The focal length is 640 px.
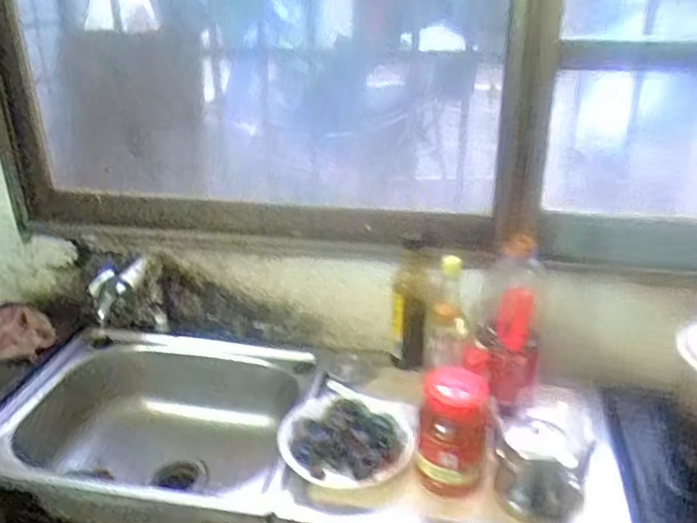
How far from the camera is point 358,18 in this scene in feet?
4.029

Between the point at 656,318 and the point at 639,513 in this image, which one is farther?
the point at 656,318

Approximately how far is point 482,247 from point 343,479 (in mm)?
424

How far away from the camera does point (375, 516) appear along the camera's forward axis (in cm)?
87.3

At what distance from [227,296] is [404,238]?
38.0 centimetres

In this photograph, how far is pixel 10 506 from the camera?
1.162 m

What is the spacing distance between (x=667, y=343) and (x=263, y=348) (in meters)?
0.736

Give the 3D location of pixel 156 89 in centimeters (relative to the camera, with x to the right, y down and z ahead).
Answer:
(-35.4, -31.6, 118.2)

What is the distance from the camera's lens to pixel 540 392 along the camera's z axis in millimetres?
1012

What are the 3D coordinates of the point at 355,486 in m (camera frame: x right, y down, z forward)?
(0.010, 0.316, 0.901)

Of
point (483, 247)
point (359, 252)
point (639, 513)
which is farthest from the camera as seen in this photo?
point (359, 252)

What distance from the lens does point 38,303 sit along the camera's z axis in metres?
1.356

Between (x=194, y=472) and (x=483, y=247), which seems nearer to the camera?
(x=483, y=247)

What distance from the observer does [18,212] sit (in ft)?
4.118

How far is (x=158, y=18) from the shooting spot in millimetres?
1306

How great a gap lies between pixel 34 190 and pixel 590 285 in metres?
1.040

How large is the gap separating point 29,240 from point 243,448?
597 mm

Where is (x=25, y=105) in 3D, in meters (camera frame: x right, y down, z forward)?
(-0.586, -0.283, 1.164)

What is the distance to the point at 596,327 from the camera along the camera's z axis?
113.8 cm

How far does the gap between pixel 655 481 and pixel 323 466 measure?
47.9 cm

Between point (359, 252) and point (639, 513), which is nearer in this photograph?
point (639, 513)

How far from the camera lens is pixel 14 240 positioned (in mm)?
1294

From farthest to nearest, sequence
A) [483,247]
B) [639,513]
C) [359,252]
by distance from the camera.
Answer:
[359,252]
[483,247]
[639,513]
